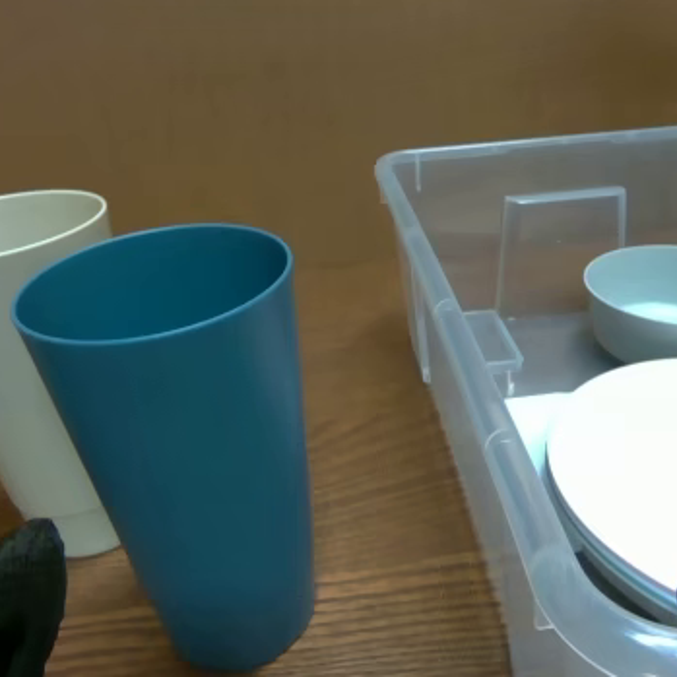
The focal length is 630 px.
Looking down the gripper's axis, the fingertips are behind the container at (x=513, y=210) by 38.0 cm.
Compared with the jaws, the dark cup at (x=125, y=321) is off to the left.
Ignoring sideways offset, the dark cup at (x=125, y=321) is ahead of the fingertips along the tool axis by 15.2 cm.
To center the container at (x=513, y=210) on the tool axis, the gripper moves 9.7 cm right and 5.2 cm down.
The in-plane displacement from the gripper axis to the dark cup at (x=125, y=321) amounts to 9.9 cm left and 3.3 cm down.
